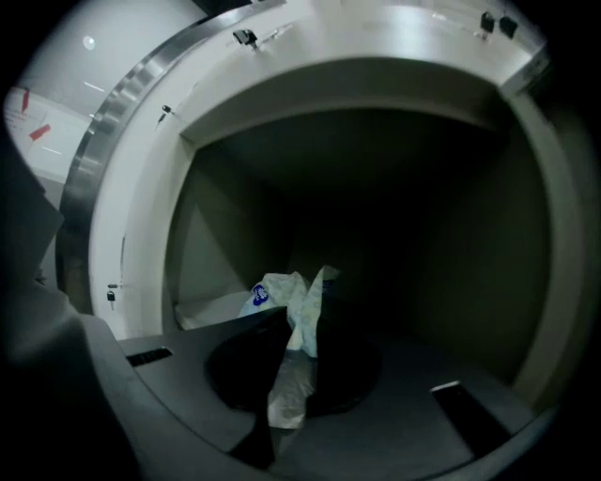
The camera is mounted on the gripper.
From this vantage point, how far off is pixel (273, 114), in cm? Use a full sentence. Pixel (273, 114) appears at a camera distance of 7.5 cm.
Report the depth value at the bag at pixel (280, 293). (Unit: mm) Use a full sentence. The distance between the lens and the bag at pixel (280, 293) is 135 mm.
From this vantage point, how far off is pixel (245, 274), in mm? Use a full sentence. In camera coordinates, pixel (245, 274) has a depth of 288 mm.
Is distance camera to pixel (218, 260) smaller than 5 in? no
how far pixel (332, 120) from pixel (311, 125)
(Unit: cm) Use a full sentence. Pixel (332, 120) and pixel (311, 125) are 1.5 cm apart.
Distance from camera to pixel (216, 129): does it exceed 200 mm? no
